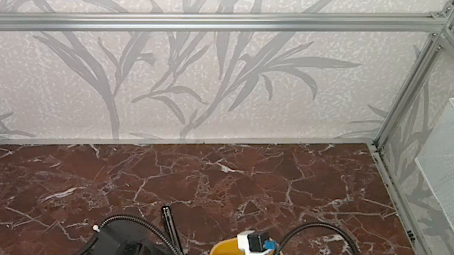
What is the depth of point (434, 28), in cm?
97.0
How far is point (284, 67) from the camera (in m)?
1.094
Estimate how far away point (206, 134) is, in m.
1.263
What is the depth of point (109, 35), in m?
1.012
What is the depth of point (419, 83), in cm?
108.4
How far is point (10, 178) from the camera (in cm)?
115.6
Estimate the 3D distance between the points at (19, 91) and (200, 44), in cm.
50.8
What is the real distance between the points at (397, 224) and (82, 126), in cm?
90.8
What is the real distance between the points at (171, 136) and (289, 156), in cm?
35.4
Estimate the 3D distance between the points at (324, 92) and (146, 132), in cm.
52.2
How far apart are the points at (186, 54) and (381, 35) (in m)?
0.481
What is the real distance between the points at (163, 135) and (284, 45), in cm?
42.8
